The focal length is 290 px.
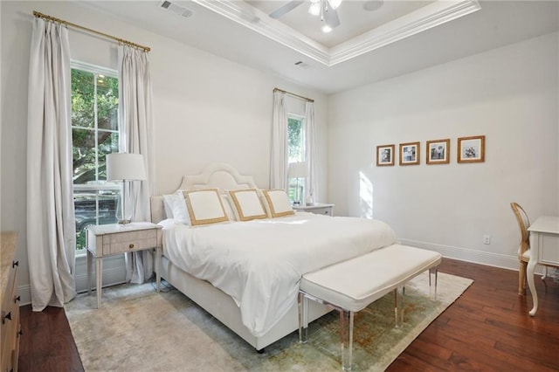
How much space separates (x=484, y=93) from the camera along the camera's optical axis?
13.3ft

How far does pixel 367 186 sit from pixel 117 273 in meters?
4.30

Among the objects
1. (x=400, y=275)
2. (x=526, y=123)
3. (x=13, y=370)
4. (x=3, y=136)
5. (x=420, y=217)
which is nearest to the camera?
(x=13, y=370)

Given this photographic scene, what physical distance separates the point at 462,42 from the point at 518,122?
4.30 feet

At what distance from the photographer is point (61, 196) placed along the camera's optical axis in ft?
9.24

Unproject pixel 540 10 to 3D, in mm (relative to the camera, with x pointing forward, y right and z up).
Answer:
(3094, 2829, 1909)

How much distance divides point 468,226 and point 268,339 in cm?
371

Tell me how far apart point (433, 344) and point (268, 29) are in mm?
3745

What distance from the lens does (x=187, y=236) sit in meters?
2.74

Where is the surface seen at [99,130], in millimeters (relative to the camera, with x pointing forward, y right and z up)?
(3277, -2073, 637)

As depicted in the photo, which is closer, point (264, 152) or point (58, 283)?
point (58, 283)

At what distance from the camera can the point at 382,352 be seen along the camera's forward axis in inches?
79.8

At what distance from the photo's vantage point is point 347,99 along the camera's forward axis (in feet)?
19.0

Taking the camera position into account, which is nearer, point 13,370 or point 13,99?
point 13,370

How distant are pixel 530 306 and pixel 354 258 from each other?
1839mm

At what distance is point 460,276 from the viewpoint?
361cm

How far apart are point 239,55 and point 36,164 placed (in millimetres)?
2855

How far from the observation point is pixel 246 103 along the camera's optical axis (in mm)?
4621

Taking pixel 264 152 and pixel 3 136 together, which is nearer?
pixel 3 136

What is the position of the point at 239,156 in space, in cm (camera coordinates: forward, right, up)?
(455, -63, 47)

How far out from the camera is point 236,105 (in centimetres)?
448

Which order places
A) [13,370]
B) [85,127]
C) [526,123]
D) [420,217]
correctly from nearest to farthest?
[13,370] → [85,127] → [526,123] → [420,217]

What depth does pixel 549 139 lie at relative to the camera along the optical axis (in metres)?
3.60
